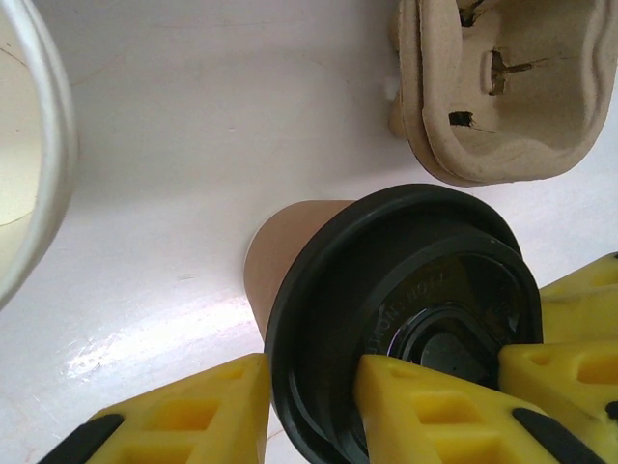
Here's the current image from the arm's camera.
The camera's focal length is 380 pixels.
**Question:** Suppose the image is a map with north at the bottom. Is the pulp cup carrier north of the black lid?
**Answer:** no

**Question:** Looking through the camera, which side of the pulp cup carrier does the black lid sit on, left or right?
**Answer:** left

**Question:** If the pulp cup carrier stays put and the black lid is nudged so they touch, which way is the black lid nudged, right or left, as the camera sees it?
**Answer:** right

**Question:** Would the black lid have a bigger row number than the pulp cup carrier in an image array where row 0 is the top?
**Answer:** yes

